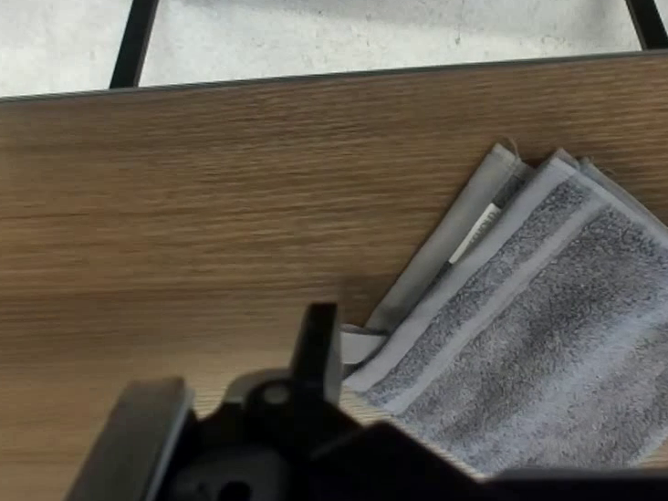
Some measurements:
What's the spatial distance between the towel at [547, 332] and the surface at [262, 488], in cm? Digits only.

26.2

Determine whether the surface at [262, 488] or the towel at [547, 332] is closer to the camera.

surface at [262, 488]

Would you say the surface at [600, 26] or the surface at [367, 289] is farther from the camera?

surface at [600, 26]

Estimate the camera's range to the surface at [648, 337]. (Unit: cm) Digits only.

34.4

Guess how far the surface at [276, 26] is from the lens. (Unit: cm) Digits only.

103.0

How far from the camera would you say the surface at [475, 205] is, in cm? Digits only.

33.8

